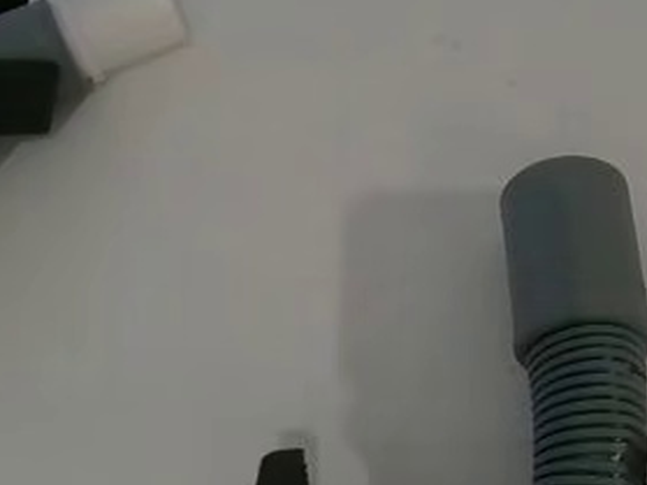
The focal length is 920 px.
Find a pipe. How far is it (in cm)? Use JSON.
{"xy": [583, 430], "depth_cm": 16.8}
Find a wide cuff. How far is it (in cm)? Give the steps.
Position in the image: (576, 254)
Endpoints: (507, 261), (636, 245)
Span in the image = sqrt((636 - 507)^2 + (261 - 245)^2) = 130 px
Physical span: about 2.6 cm
Distance from the camera = focal length * physical span / span in the image = 920 * 2.6 / 130 = 18.4 cm
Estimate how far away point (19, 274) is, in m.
0.225
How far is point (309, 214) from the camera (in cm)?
22.5
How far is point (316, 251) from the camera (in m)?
0.220
